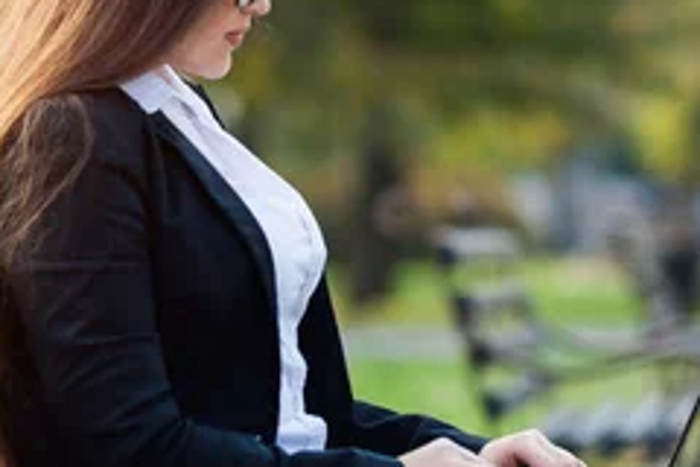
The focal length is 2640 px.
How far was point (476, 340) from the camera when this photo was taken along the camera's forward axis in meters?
8.61

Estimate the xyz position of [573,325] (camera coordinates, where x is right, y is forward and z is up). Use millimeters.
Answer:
(2424, 28646, -998)

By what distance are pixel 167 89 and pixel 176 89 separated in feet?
0.08

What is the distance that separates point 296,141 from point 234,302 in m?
32.5

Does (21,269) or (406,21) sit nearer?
(21,269)

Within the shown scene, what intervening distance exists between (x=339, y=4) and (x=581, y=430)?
19432 millimetres

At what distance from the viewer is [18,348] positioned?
3425 mm

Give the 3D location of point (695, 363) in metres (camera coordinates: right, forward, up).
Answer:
(1.16, 8.84, -0.44)

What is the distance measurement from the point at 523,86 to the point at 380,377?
11406 millimetres

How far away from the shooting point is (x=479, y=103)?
29.7 m

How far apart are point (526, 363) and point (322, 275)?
17.1 ft

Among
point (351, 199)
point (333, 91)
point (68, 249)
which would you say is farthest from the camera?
point (351, 199)

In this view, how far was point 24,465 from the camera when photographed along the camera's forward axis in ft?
11.5

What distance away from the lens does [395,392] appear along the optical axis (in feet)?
56.6

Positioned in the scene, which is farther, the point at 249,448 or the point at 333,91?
the point at 333,91

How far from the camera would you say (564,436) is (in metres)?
7.67

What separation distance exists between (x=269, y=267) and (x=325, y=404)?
450mm

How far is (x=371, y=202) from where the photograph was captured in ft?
106

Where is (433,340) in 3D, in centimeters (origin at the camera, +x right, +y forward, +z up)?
(80, 2539, -102)

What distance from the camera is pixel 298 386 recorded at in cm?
361

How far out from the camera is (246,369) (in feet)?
11.4

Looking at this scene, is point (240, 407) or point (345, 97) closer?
point (240, 407)

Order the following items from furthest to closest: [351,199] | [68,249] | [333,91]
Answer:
[351,199], [333,91], [68,249]
